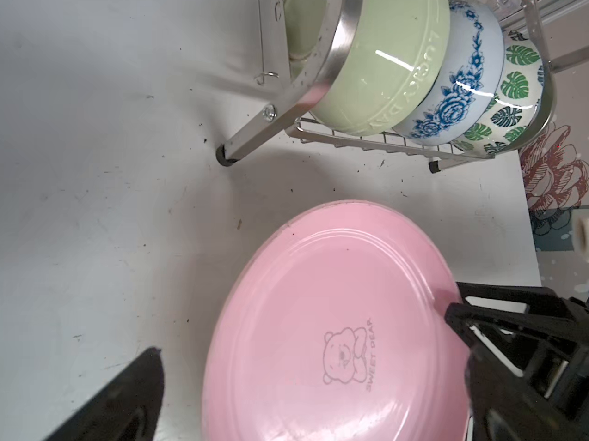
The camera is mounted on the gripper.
After the wrist spins the camera 180 degrees about its viewing axis, where does the pale green bowl near (390,70) appear, right or left? -> Left
With x growing to the right, is centre_x minus the pale green bowl near (390,70)'s x less than zero? -> Yes
